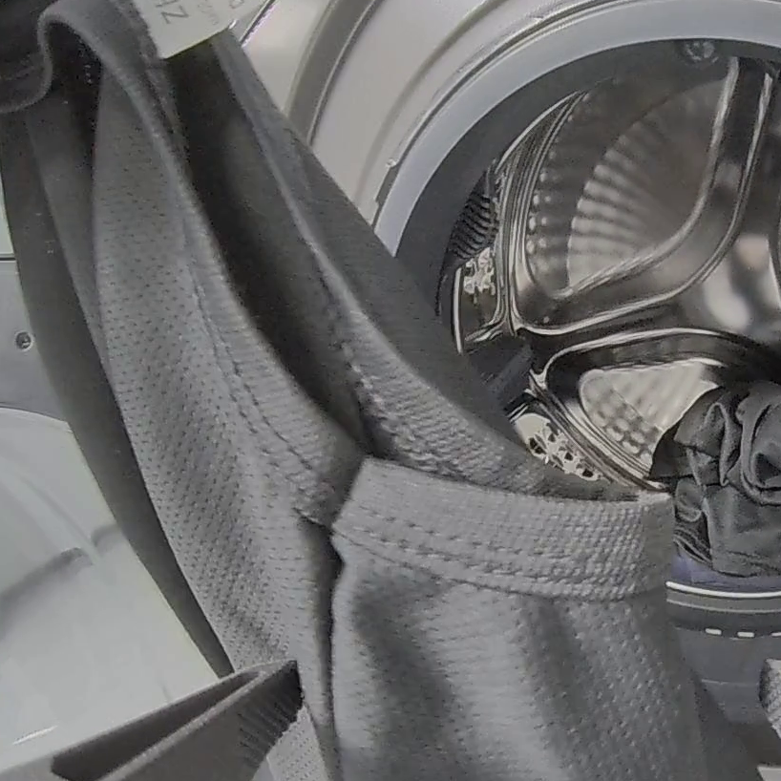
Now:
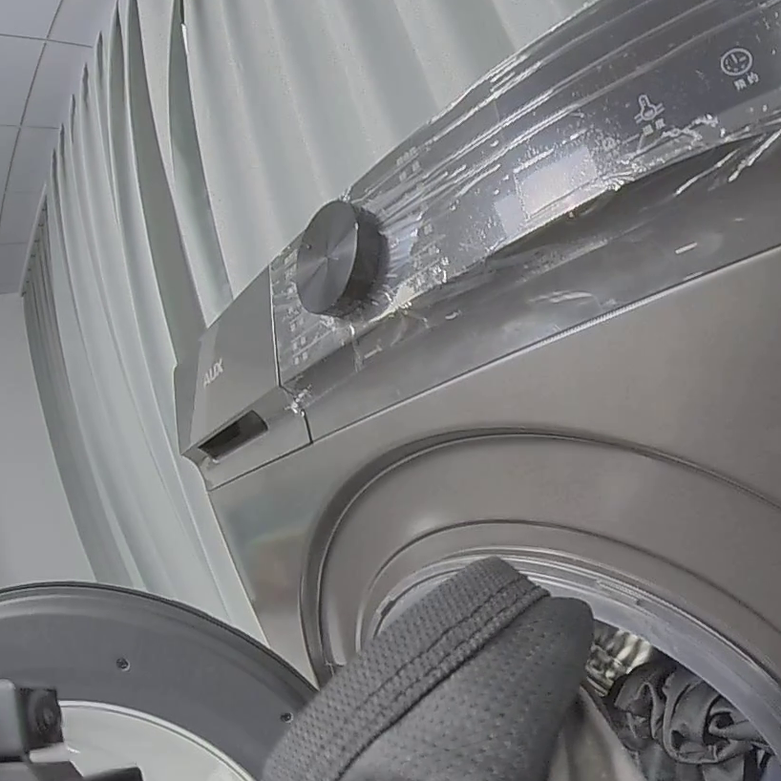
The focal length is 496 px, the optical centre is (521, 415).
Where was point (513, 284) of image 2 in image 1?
out of view
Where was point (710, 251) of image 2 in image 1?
out of view
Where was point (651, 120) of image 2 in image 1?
out of view
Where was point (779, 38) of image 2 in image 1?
out of view
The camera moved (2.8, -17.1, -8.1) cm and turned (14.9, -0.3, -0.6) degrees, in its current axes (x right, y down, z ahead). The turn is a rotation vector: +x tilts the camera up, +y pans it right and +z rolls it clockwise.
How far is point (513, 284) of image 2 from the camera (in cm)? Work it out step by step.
Match in image 1: out of view, so can't triangulate
Depth by eye ~ 20.0 cm
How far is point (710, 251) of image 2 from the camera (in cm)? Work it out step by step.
Match in image 1: out of view, so can't triangulate
Depth by eye ~ 16.1 cm
